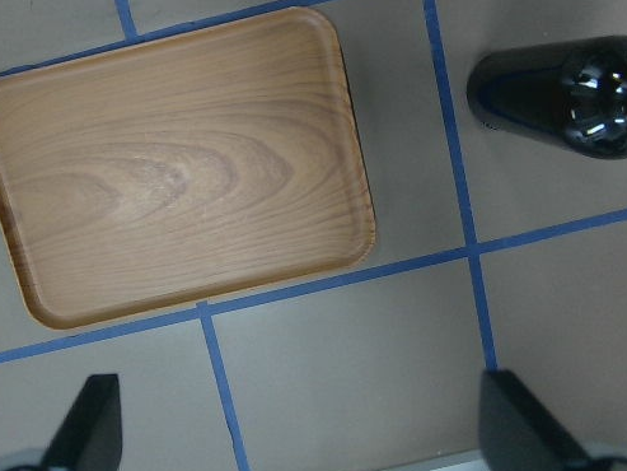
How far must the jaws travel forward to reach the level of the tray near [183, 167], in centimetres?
34.0

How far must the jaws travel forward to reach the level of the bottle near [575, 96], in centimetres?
19.2

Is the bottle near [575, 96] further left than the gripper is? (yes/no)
No.

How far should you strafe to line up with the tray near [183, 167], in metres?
left: 0.069

